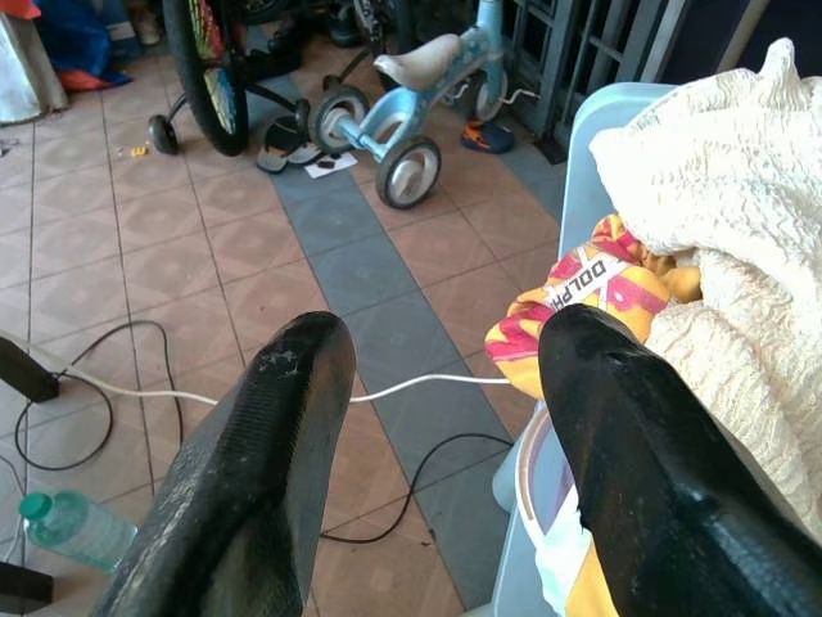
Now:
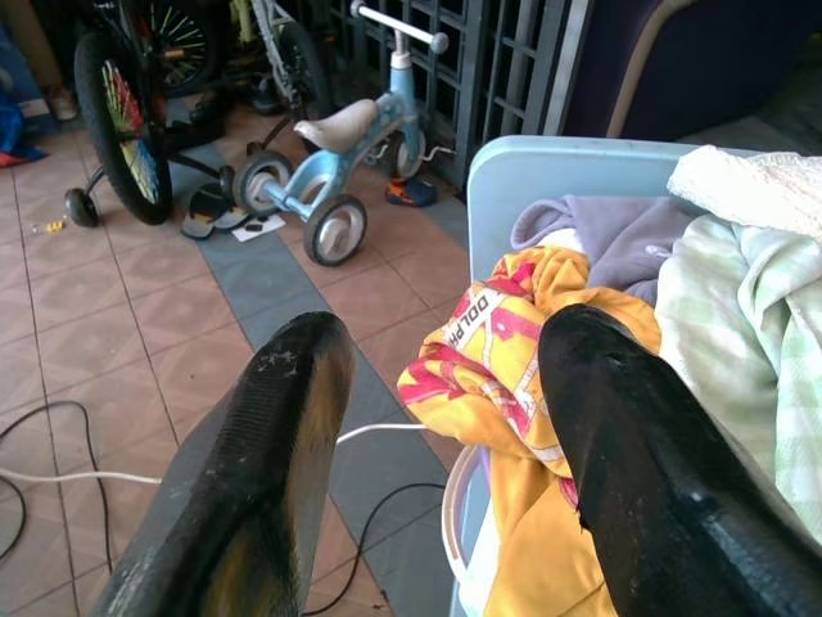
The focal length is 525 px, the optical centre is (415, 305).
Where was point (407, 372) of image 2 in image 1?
[498, 328]
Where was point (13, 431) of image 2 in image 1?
[101, 344]
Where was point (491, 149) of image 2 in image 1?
[603, 97]
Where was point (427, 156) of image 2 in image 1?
[508, 98]
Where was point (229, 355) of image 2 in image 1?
[297, 290]
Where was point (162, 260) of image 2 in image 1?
[237, 191]
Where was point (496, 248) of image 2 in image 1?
[594, 206]
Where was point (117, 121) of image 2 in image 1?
[200, 47]
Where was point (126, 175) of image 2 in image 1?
[207, 104]
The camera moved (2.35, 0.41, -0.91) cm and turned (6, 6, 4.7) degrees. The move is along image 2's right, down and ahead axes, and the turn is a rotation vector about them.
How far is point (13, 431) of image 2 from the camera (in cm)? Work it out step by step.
In image 1: (101, 344)
Lens distortion: small
Corrected for the turn = (101, 344) rotated by (-6, -6, -4.7) degrees = (22, 435)
Shift in x = 22 - 13 = 9 px, too small to triangulate
Estimated depth ~ 95.8 cm
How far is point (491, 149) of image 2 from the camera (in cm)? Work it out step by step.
In image 1: (603, 97)
Lens distortion: small
Corrected for the turn = (603, 97) rotated by (-6, -6, -4.7) degrees = (523, 152)
Shift in x = 523 - 491 = 32 px
Pixels from centre = 523 - 415 = 108 px
Depth = (focal length * move right - pixels from centre * move ahead) / shift = (525 * 2.35 - 108 * (-0.91)) / 32 = (1233.75 - (-98.28)) / 32 = 1332.03 / 32 = 41.6 cm
